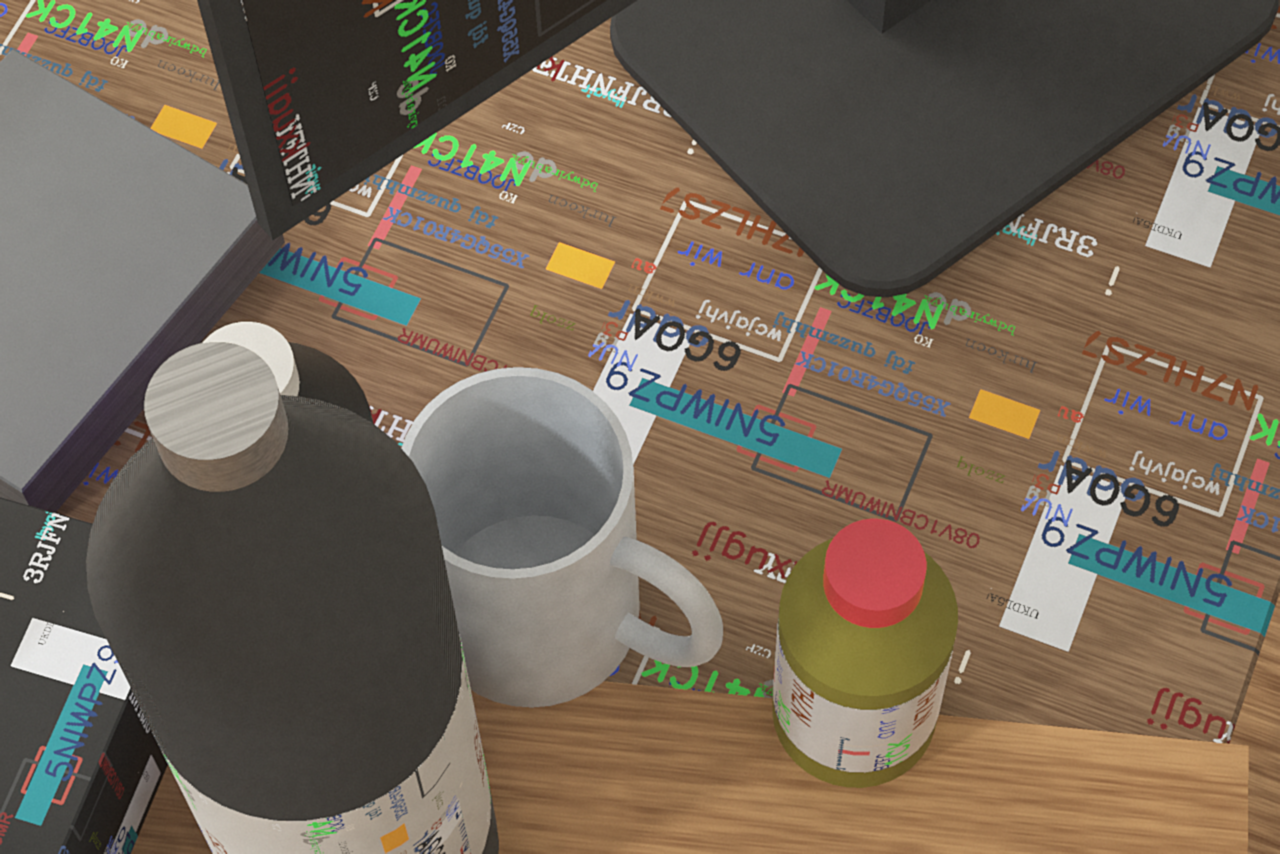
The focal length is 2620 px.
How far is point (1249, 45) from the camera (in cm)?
99.9
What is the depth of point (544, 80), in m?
1.004
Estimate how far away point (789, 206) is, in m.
0.963
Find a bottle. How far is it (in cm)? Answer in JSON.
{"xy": [862, 655], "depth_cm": 78.9}
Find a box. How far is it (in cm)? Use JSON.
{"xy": [100, 272], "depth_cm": 93.1}
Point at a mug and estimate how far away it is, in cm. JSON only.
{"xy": [535, 505], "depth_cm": 90.5}
